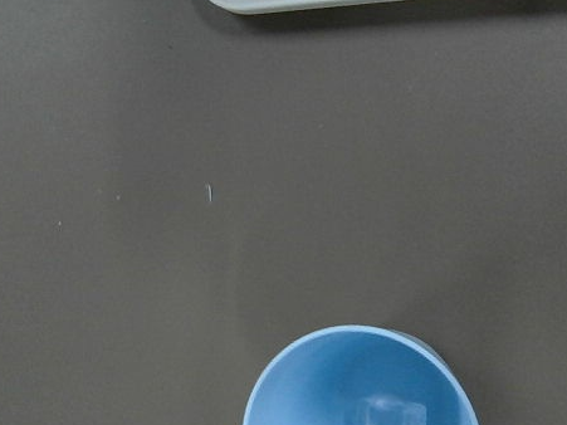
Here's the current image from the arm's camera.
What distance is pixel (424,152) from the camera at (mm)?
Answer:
263 millimeters
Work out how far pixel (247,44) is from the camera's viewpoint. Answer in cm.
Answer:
29.6 centimeters
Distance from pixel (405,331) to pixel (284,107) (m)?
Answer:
0.121 meters
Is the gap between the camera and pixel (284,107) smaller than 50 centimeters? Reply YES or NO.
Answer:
YES
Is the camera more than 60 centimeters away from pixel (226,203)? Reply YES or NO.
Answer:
NO
